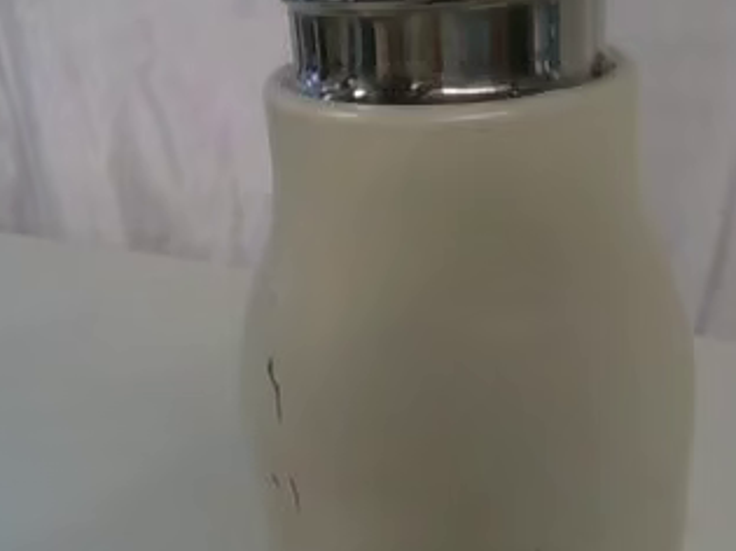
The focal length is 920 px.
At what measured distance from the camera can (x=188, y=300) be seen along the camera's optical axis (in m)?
0.560

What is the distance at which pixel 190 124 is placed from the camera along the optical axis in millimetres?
646

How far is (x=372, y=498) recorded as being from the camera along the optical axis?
122mm

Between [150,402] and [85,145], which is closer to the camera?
[150,402]

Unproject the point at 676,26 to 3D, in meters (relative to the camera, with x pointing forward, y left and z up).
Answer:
(0.458, -0.154, 0.124)

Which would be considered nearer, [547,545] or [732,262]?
[547,545]

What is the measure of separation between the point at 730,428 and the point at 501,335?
312mm

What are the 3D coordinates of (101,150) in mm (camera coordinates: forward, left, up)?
(694, 192, 90)

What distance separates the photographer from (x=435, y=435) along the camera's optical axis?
11.6cm

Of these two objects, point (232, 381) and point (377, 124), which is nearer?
point (377, 124)

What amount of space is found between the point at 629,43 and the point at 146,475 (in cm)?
31.7

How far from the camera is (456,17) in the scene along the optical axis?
106 millimetres

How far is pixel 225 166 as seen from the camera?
646 millimetres

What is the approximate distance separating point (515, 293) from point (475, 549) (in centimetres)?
3.7

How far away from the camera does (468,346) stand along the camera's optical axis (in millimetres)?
112

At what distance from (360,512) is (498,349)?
0.031 meters

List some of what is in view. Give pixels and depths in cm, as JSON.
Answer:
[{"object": "thermos", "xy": [466, 419], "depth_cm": 11.4}]

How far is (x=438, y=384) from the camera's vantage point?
11.3cm
